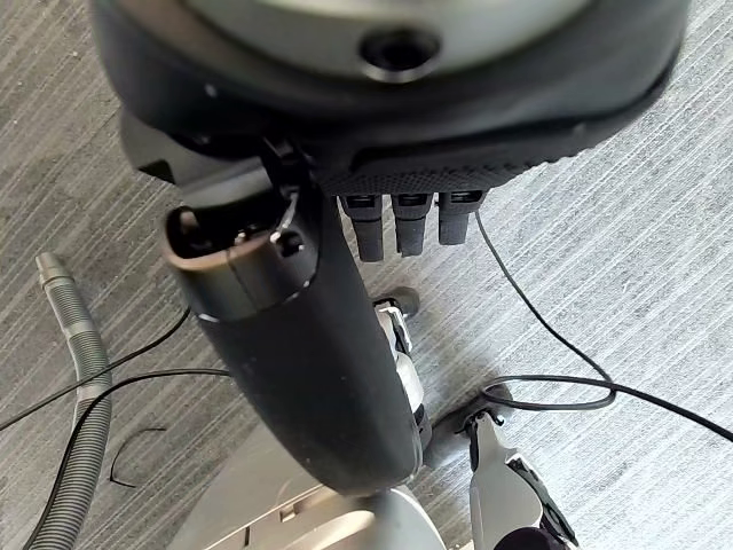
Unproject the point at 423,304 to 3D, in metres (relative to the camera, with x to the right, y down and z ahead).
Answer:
(0.103, 0.032, 0.624)

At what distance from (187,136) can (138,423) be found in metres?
0.792

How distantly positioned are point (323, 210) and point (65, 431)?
900mm

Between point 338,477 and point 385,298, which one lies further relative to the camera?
point 385,298

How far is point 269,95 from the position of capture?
5.3cm

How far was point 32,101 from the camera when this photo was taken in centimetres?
62.1

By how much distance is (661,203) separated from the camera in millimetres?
592

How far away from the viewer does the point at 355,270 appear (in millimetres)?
90

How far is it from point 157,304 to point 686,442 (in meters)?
1.038

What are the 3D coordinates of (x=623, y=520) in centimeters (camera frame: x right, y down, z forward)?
(50.6, 46.0, 67.6)

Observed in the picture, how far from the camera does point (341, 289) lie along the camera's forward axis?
8.2cm

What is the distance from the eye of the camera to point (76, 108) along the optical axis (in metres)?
0.625

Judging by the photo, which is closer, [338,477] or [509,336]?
[338,477]

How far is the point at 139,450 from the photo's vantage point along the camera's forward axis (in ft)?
2.227

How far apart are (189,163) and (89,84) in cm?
79.9

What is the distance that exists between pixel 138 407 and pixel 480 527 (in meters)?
0.633

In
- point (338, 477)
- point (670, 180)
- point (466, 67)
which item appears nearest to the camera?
point (466, 67)

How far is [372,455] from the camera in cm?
10.4

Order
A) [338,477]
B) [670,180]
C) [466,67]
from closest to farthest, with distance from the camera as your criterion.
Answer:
[466,67] < [338,477] < [670,180]

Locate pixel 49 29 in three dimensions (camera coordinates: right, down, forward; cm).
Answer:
(-56.9, -46.3, 61.0)

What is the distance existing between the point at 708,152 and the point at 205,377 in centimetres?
97.3

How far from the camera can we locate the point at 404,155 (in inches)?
2.65
